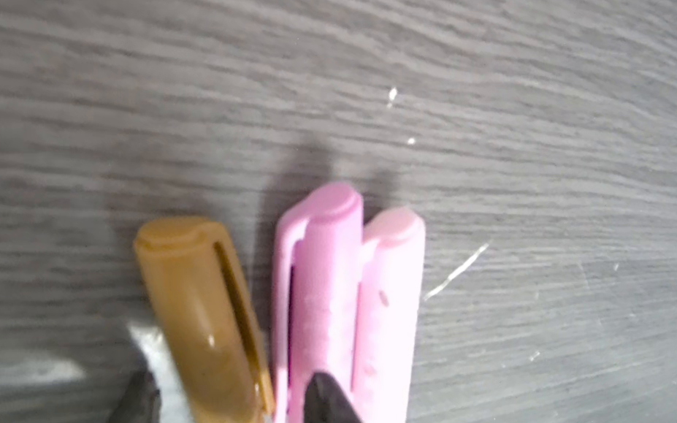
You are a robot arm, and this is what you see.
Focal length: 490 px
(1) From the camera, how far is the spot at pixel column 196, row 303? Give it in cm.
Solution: approx. 8.1 cm
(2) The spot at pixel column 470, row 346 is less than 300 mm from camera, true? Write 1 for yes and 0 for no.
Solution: 1
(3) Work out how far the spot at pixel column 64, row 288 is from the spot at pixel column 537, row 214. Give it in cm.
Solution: approx. 12.9 cm
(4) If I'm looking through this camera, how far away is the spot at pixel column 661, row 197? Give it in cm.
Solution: approx. 20.2 cm
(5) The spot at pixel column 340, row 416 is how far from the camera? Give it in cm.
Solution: approx. 8.8 cm
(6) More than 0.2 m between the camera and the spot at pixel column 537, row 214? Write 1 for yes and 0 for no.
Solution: 0
